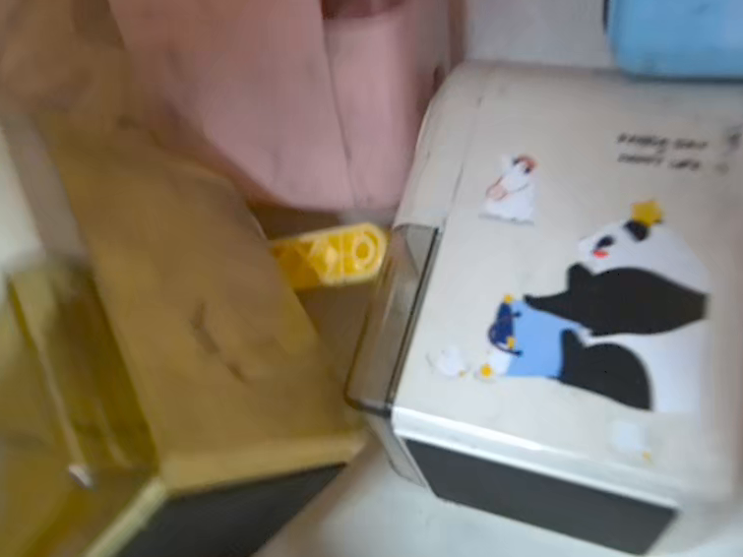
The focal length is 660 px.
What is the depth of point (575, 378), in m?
0.109
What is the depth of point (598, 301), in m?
0.113
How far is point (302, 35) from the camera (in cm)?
14.1
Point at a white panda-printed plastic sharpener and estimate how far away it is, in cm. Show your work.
Location: (616, 215)
Endpoints: (531, 523), (662, 83)
Span in pixels = √((662 − 531)² + (523 − 83)²) = 459 px
Actual span ≈ 8.2 cm
Distance from the camera = focal length × actual span ÷ span in pixels = 660 × 8.2 ÷ 459 = 11.8 cm
